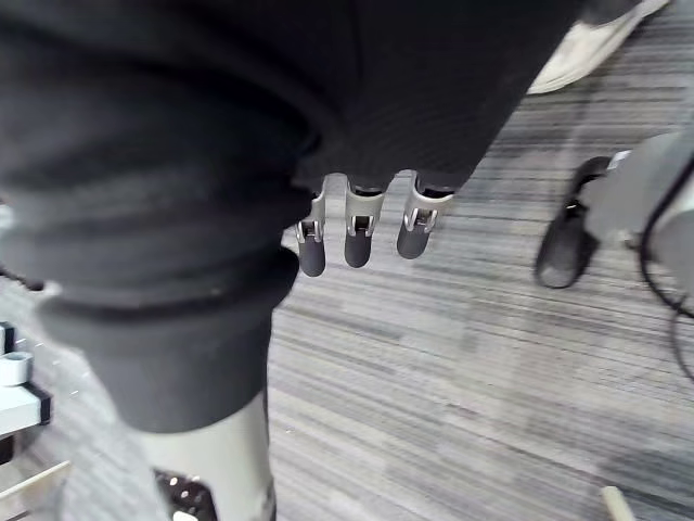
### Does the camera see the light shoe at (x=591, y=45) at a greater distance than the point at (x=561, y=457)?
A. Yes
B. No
B

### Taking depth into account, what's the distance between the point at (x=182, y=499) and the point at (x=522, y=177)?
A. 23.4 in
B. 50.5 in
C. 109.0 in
A

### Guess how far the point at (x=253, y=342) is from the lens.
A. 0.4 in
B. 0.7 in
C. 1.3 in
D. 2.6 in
D

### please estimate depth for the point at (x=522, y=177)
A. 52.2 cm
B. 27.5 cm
A

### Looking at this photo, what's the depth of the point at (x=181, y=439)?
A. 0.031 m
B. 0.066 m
B

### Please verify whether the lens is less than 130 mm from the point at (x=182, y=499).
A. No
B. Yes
B

